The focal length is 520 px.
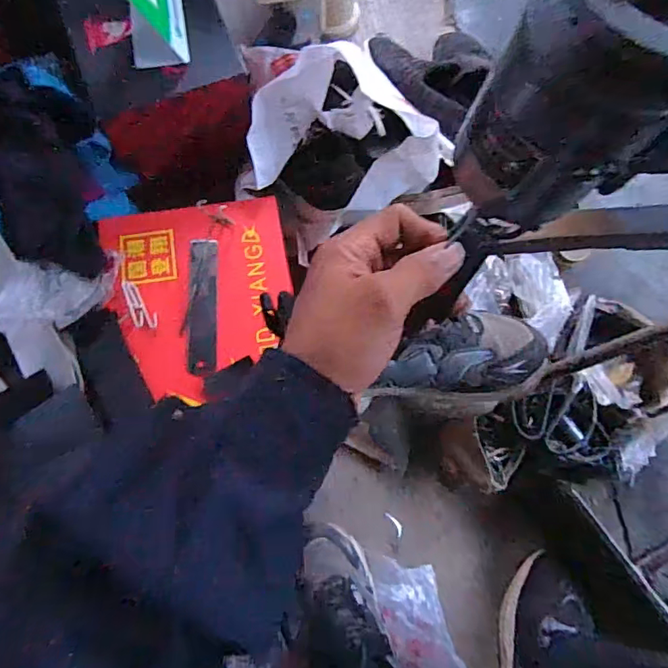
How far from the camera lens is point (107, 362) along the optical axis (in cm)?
57.0

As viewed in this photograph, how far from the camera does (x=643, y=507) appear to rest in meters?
0.74

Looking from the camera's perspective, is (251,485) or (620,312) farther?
(620,312)

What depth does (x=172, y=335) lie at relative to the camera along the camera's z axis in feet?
1.94

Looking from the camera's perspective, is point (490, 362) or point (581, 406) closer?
point (490, 362)

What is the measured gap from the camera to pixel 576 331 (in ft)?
2.28

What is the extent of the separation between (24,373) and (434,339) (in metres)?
0.42

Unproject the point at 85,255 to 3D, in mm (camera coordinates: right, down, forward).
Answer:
(-284, -91, 568)

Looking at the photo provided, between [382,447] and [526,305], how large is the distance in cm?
26.0

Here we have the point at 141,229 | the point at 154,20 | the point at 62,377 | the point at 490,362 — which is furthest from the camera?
the point at 141,229

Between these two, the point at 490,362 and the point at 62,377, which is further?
the point at 62,377

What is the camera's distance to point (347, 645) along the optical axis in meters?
0.59

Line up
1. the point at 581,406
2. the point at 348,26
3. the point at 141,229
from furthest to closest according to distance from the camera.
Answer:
the point at 348,26, the point at 581,406, the point at 141,229

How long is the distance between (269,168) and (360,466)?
1.308 ft

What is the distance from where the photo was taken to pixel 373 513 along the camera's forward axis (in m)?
0.70

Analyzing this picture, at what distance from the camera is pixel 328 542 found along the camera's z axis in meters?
0.63

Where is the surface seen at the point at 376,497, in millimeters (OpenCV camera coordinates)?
(53, 206, 703)

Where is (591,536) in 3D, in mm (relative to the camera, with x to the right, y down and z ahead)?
(297, 229, 654)

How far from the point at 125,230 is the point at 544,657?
2.257 ft

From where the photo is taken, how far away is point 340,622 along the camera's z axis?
59.9 centimetres

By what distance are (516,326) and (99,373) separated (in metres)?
0.43

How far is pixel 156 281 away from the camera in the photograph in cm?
59.8

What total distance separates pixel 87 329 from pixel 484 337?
1.368 feet
